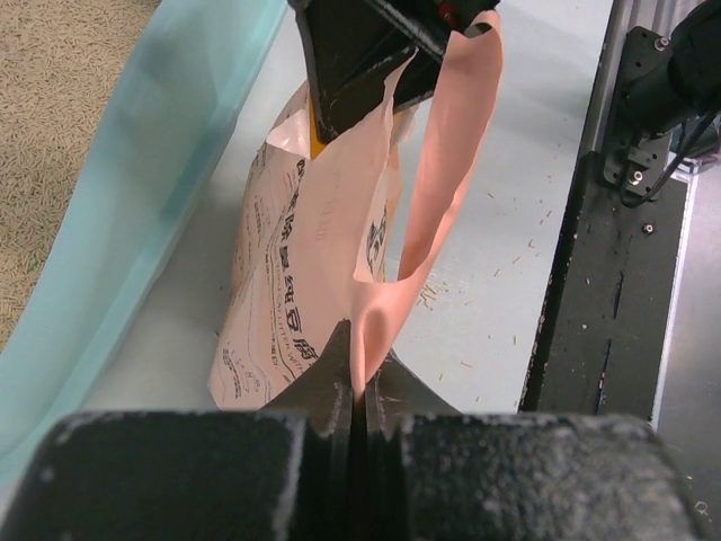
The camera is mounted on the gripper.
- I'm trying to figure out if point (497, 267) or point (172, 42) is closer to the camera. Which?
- point (172, 42)
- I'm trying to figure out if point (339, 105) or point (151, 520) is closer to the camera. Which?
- point (151, 520)
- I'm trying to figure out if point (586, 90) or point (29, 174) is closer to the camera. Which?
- point (29, 174)
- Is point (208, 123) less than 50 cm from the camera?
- Yes
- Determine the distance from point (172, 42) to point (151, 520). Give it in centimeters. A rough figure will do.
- 27 cm or so.
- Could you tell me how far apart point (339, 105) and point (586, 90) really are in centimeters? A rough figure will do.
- Approximately 40 cm.
